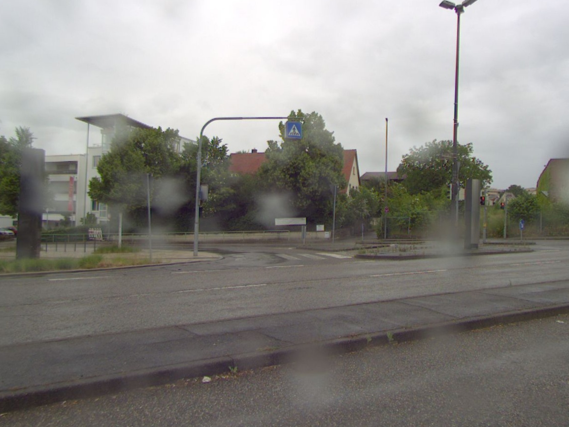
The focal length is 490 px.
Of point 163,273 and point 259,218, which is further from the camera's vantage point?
point 259,218

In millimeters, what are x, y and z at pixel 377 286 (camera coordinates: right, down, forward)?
(1856, 1403, 9862)

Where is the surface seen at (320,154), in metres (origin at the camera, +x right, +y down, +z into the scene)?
(3.17, -5.07, 43.23)

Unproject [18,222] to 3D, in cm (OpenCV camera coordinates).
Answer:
(-1206, 39, 2138)

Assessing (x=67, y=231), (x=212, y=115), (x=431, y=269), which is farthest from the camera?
(x=67, y=231)

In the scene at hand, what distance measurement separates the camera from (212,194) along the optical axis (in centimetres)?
4582

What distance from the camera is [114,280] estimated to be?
34.0 ft

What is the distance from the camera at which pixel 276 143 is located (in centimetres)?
4513

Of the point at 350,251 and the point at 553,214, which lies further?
the point at 553,214

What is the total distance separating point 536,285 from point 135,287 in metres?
7.44

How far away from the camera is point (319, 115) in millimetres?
43567

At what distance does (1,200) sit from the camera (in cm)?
2972

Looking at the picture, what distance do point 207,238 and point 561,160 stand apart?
57043 millimetres

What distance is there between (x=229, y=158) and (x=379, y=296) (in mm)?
61887

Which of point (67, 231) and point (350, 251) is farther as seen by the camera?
point (67, 231)

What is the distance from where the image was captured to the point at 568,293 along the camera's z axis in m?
8.45

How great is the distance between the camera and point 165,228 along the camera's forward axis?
49.3 metres

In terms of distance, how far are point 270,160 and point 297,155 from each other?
250cm

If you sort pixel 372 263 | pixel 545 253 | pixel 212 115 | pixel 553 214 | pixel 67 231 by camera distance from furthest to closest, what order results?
pixel 67 231, pixel 553 214, pixel 212 115, pixel 545 253, pixel 372 263

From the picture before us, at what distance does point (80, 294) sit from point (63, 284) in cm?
121

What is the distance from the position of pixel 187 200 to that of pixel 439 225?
77.6ft

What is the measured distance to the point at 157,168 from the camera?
4854cm

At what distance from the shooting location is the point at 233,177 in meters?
47.8
